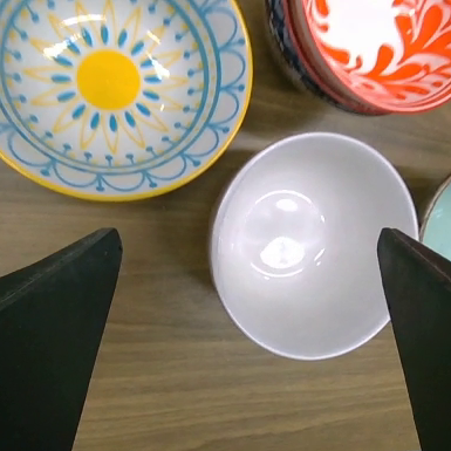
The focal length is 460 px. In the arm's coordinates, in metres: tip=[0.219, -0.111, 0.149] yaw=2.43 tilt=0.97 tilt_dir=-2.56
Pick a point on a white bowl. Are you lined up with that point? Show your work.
White bowl: at (302, 216)
Spot straight below the gripper: (177, 224)
Offset right in the image: about 0.073 m
Offset up in the image: about 0.004 m
Image right, in the arm's axes = (cos(yaw), sin(yaw)) = (cos(2.43), sin(2.43)) = (-0.757, 0.653)
Image up, in the arm's axes = (-sin(yaw), cos(yaw)) = (-0.653, -0.757)
Move = offset right * image right + offset up * image up = 0.073 * (-0.757, 0.653) + 0.004 * (-0.653, -0.757) = (-0.058, 0.045) m
Goal = tip + move = (0.219, -0.111) + (-0.058, 0.045) = (0.161, -0.066) m
Distance to move = sqrt((-0.058)^2 + 0.045^2) = 0.073 m
Lined up (within 0.02 m)? 0.073 >= 0.02, so no
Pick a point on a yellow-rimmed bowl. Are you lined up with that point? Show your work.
Yellow-rimmed bowl: at (98, 49)
Spot straight below the gripper: (177, 224)
Offset right in the image: about -0.046 m
Offset up in the image: about 0.090 m
Image right, in the arm's axes = (cos(yaw), sin(yaw)) = (cos(2.43), sin(2.43)) = (-0.757, 0.653)
Image up, in the arm's axes = (-sin(yaw), cos(yaw)) = (-0.653, -0.757)
Move = offset right * image right + offset up * image up = -0.046 * (-0.757, 0.653) + 0.090 * (-0.653, -0.757) = (-0.024, -0.098) m
Goal = tip + move = (0.219, -0.111) + (-0.024, -0.098) = (0.195, -0.209) m
Distance to move = sqrt((-0.024)^2 + (-0.098)^2) = 0.101 m
Lined up (within 0.02 m)? 0.101 >= 0.02, so no
